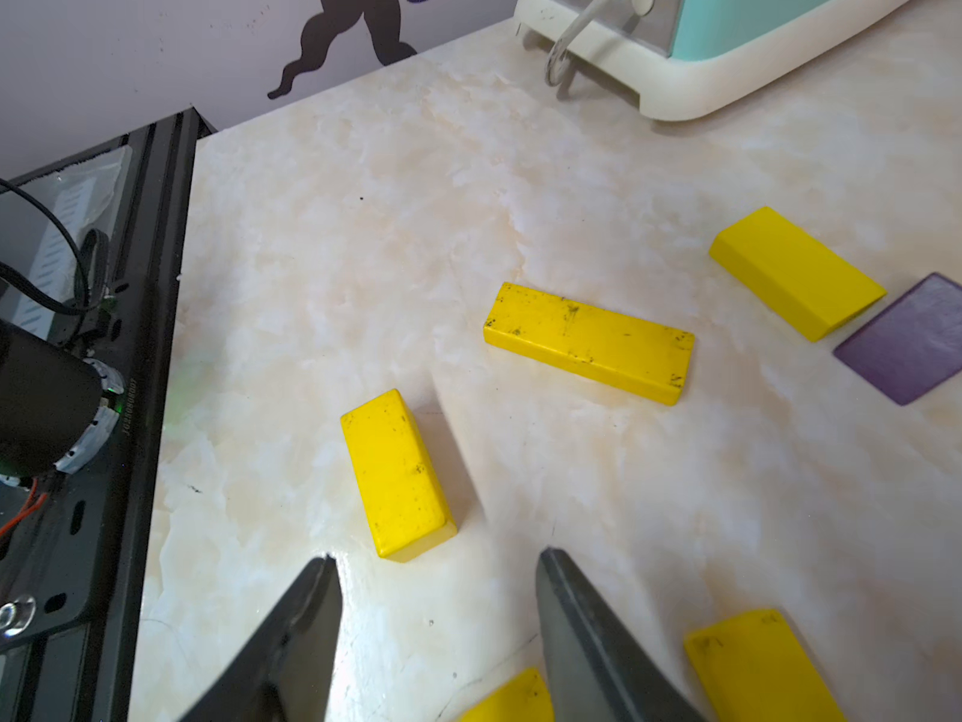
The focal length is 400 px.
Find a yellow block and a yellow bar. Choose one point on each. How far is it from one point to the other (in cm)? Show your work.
Yellow block: at (798, 277), depth ≈ 18.0 cm
Yellow bar: at (406, 507), depth ≈ 15.5 cm
Difference in the image plane ≈ 19.3 cm
Depth difference = 18.0 - 15.5 = 2.5 cm
Straight-line distance = √(difference in the image plane² + depth difference²) = √(19.3² + 2.5²) = 19.5 cm
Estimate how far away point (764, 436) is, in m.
0.166
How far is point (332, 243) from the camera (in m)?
0.273
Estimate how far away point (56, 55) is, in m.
0.356
